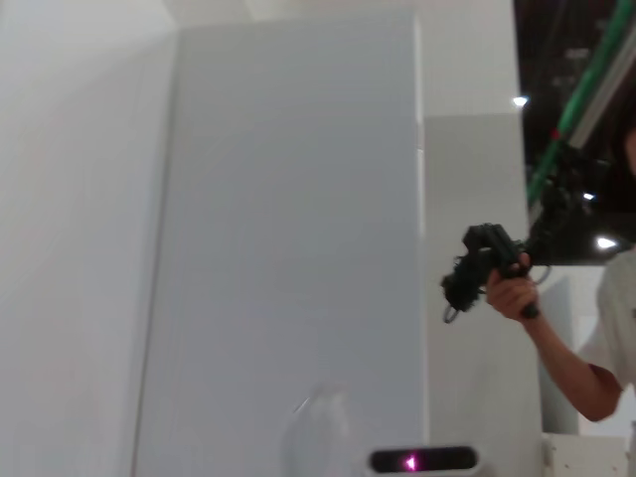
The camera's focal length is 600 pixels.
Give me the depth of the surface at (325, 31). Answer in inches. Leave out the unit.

38.5

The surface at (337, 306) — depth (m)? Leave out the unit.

0.845

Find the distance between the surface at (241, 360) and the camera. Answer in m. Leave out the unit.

0.836

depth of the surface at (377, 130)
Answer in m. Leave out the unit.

0.918

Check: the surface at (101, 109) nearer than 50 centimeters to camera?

No

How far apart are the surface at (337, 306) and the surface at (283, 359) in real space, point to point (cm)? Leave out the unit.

10.4

